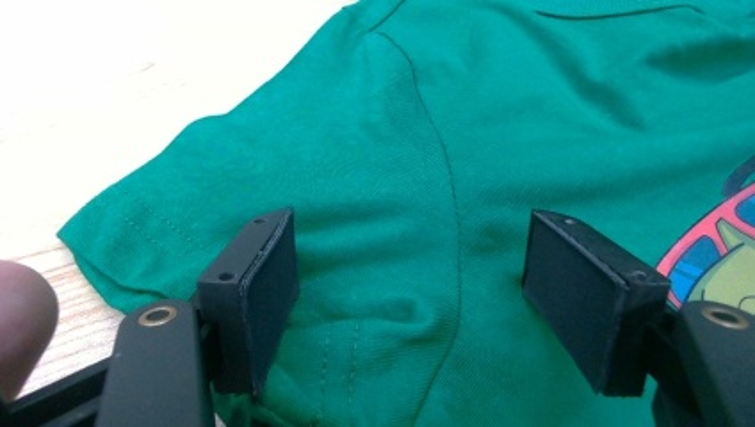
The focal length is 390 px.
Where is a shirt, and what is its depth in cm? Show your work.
Position in the image: (428, 161)
Edges: (77, 213), (704, 213)
Apparent size = 704 - 77 = 627 px
Actual size: about 17.2 cm
Distance = focal length * actual size / apparent size = 390 * 17.2 / 627 = 10.7 cm
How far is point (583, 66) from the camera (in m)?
0.14
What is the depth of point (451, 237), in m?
0.10
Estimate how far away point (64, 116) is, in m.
0.14
